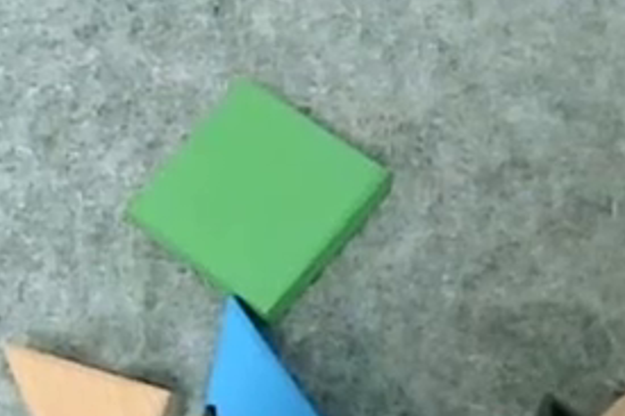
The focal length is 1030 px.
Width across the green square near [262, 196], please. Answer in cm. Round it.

Around 3 centimetres across.

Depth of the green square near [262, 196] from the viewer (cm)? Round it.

Around 18 centimetres.

